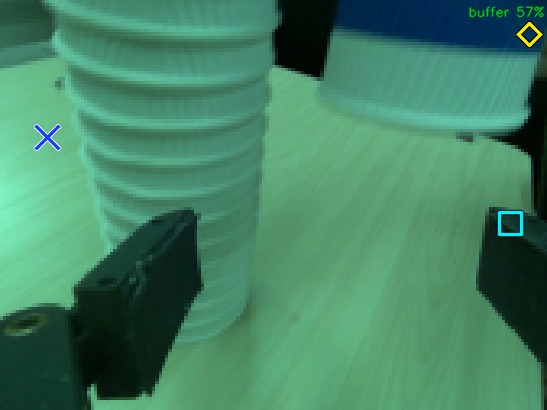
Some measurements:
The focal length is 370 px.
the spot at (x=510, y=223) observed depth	3.2 inches
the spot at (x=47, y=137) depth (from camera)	14.1 inches
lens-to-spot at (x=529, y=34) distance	3.9 inches
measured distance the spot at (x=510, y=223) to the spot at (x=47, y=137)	15.3 inches
